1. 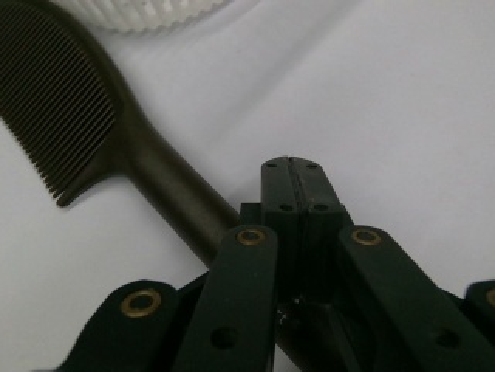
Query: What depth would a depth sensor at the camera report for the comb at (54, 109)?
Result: Approximately 13.8 cm
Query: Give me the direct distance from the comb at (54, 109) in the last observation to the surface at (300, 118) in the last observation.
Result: Approximately 9.8 cm
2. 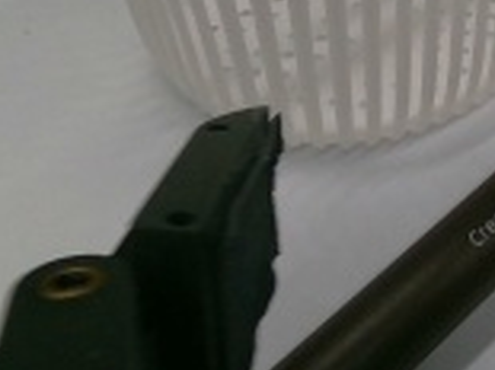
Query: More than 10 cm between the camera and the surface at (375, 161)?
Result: Yep
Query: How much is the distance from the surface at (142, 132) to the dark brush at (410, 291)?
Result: Approximately 9.0 cm
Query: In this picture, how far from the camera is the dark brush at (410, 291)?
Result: Approximately 13.3 cm
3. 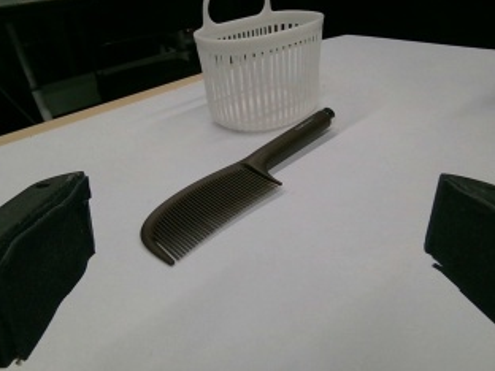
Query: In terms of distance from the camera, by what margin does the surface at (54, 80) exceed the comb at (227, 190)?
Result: Approximately 125.9 cm
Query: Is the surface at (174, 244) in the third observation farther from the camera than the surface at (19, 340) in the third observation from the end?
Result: Yep
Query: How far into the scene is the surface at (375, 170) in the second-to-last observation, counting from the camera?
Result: Approximately 17.3 cm
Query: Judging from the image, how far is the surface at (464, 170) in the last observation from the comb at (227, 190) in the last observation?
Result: Approximately 18.3 cm
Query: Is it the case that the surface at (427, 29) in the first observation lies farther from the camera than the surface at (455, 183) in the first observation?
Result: Yep
